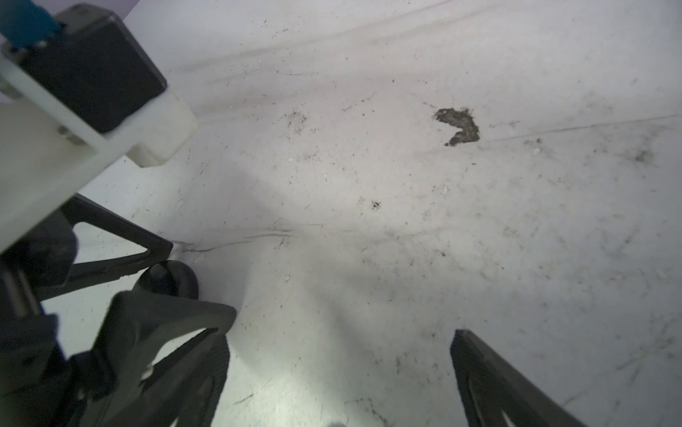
Measured at the fingertips, my distance to the small dark scrap near (458, 117) is 14.8 cm.
